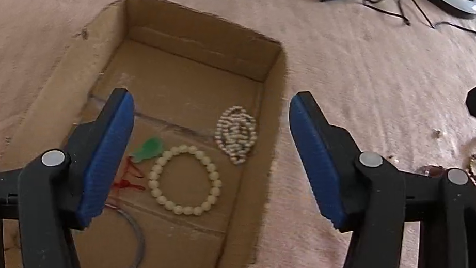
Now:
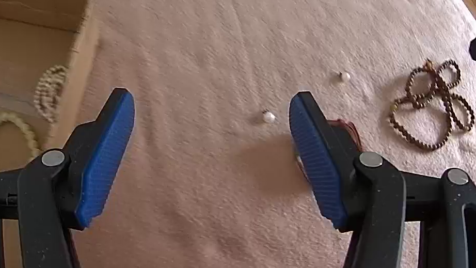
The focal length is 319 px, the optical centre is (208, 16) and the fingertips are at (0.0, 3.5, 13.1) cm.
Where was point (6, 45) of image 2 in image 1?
[178, 79]
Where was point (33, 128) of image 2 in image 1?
[214, 161]
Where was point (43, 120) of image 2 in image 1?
[224, 154]
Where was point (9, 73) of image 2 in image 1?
[183, 106]
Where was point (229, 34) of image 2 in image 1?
[365, 92]
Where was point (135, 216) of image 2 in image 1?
[299, 237]
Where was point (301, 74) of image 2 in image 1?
[413, 129]
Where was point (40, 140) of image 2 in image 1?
[221, 172]
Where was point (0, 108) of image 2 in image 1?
[178, 140]
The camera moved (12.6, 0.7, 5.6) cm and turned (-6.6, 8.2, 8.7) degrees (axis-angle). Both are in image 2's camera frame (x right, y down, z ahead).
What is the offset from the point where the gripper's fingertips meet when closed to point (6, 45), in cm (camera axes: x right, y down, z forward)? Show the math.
In image 1: (178, 79)
Lens distortion: too large to triangulate
Depth by eye ≈ 26.1 cm
Right of the camera ≈ -19.4 cm
Down from the camera ≈ 2.8 cm
From the fingertips = (right, down, depth) − fingertips = (-19.4, 2.8, 26.1) − (0.0, 3.5, 13.1) = (-19.4, -0.7, 13.0) cm
Would closing now pinch that exact spot? no
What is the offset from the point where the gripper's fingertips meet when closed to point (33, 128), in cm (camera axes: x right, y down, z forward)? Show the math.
In image 1: (214, 161)
Lens distortion: too large to triangulate
Depth by eye ≈ 21.9 cm
Right of the camera ≈ -14.3 cm
Down from the camera ≈ 9.2 cm
From the fingertips = (right, down, depth) − fingertips = (-14.3, 9.2, 21.9) − (0.0, 3.5, 13.1) = (-14.3, 5.7, 8.8) cm
Would closing now pinch that exact spot? no
